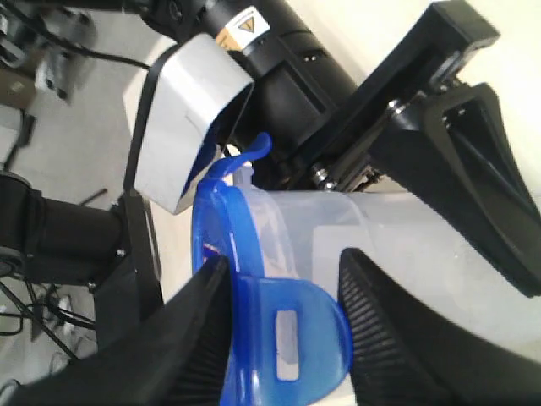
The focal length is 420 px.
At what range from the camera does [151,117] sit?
0.532 feet

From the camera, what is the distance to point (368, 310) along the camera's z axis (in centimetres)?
9.0

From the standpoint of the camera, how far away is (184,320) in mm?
79

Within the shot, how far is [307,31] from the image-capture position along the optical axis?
250mm

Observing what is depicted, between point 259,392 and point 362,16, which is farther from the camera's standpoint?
point 362,16

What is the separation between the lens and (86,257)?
469 millimetres

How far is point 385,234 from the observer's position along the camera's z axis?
0.527 feet

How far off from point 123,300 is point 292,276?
0.400 m

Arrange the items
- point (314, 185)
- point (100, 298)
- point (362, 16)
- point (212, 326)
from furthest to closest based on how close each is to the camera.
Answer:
1. point (100, 298)
2. point (362, 16)
3. point (314, 185)
4. point (212, 326)

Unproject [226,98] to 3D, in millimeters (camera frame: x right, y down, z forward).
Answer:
(-16, -32, 153)

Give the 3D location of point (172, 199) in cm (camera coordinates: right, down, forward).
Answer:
(-4.2, 0.5, 18.0)

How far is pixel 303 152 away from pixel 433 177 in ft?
0.235

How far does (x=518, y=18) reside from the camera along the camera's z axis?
0.822ft

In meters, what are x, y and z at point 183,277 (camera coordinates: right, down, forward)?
(-0.089, 0.093, 0.431)

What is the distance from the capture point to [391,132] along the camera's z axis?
151mm

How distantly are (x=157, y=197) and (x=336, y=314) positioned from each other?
0.104m

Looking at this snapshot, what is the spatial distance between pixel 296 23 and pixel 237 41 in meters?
0.037

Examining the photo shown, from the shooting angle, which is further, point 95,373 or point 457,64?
point 457,64

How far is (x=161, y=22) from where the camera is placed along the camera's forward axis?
305 mm

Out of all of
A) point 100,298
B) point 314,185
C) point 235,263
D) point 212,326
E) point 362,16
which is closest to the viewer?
point 212,326

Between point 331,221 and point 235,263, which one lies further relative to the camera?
point 331,221

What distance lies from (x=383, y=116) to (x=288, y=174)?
5.3 cm

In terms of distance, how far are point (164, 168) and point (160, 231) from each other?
0.324m
